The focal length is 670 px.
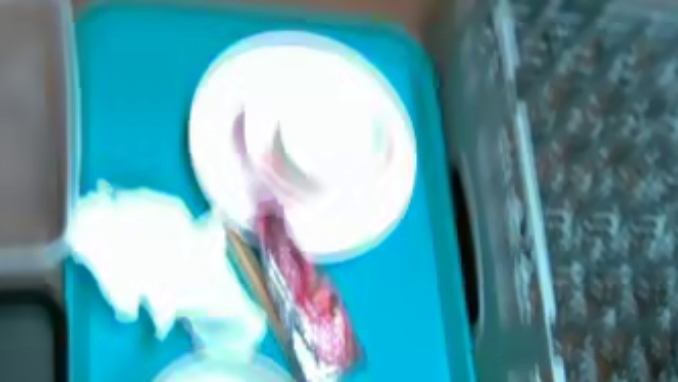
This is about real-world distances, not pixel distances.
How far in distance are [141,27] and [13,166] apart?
0.151 metres

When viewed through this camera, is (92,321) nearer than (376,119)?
Yes

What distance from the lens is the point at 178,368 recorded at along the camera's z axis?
17.49 inches

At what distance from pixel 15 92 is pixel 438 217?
34.0 centimetres

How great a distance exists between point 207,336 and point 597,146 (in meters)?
0.375

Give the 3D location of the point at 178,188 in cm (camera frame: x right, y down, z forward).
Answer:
(-12.0, -0.1, 49.4)

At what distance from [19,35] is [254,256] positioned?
0.722ft

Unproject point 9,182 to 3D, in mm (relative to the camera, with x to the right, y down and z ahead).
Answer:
(-231, -6, 455)

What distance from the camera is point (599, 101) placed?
62.1 centimetres

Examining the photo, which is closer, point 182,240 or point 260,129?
point 182,240

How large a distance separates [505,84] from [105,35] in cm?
31.0

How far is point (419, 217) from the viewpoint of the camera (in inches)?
22.04

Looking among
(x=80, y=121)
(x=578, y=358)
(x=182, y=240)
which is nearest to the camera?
(x=182, y=240)

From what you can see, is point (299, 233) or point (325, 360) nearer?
point (325, 360)

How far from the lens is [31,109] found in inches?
18.90

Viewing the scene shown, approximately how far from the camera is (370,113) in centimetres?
55.3

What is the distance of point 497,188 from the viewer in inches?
20.45

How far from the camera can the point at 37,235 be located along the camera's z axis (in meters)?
0.447

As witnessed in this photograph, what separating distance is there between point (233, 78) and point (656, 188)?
1.262 feet

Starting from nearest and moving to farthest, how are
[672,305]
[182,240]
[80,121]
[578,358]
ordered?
[182,240] < [80,121] < [578,358] < [672,305]

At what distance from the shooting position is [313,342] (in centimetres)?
45.9

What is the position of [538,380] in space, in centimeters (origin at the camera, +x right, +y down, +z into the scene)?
(13.7, 13.1, 45.3)

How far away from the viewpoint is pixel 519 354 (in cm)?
47.3
